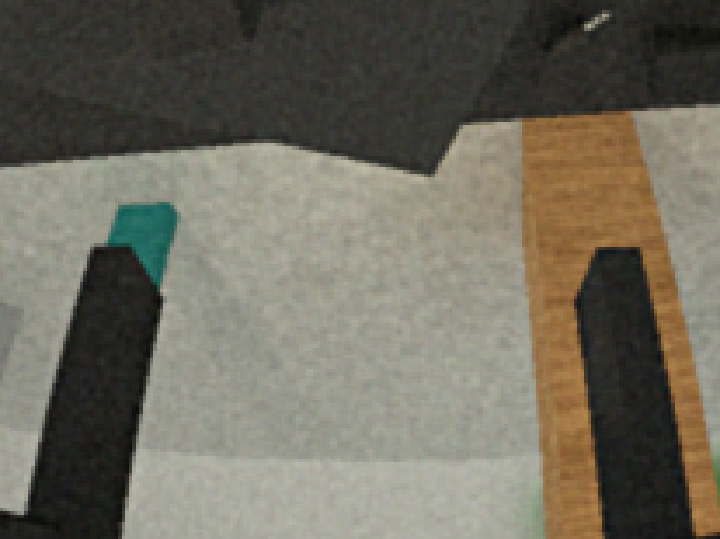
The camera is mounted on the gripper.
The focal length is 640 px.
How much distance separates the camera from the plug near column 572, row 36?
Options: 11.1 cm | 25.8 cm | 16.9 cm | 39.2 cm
25.8 cm
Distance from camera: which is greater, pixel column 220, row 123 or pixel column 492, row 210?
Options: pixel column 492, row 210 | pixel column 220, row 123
pixel column 492, row 210
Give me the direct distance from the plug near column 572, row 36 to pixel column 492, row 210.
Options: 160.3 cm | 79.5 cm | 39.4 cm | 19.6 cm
160.3 cm
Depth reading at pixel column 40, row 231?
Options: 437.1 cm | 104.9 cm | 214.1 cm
214.1 cm
